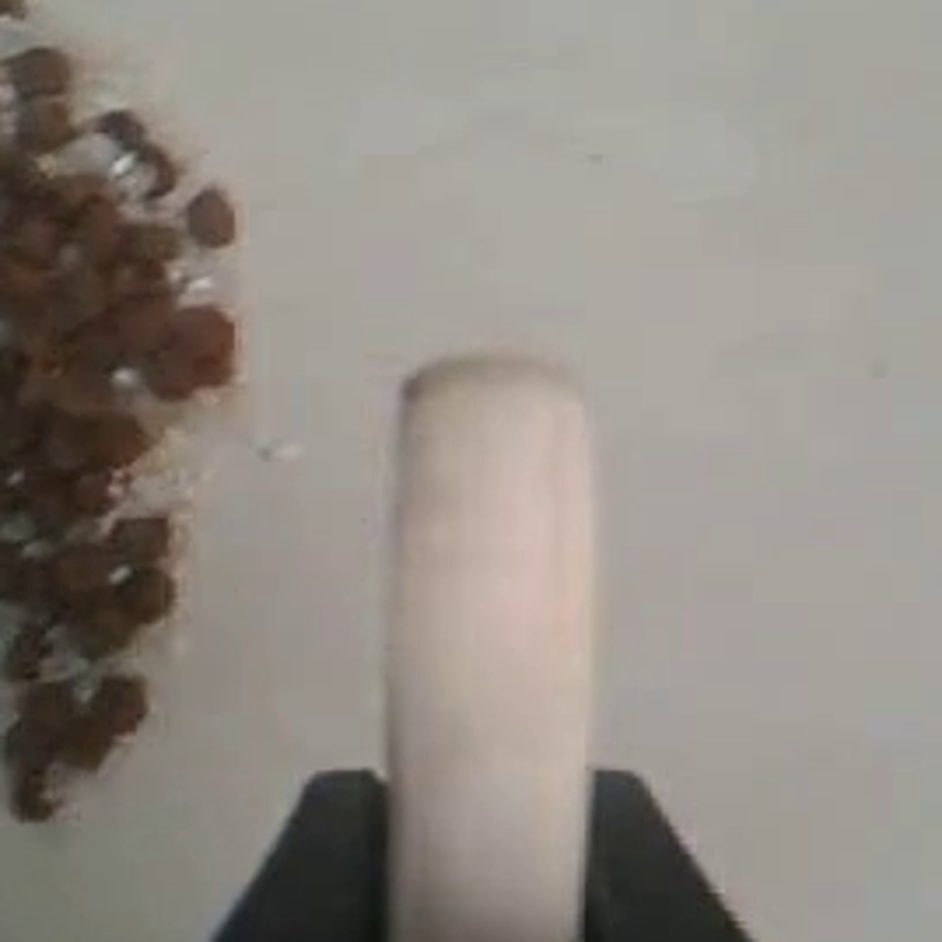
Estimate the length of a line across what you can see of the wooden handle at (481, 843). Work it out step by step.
Physical span: about 1.1 cm
Edge pixels: (387, 843), (587, 845)
Span in the image = sqrt((587 - 387)^2 + (845 - 843)^2) = 200 px
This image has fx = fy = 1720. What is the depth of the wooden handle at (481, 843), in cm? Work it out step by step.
Depth = focal length * physical span / span in the image = 1720 * 1.1 / 200 = 9.5 cm
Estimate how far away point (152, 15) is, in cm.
24.7
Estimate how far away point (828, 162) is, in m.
0.205
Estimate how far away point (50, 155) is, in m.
0.250
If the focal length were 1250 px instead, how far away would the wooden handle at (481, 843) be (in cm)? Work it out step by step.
Depth = focal length * physical span / span in the image = 1250 * 1.1 / 200 = 6.9 cm
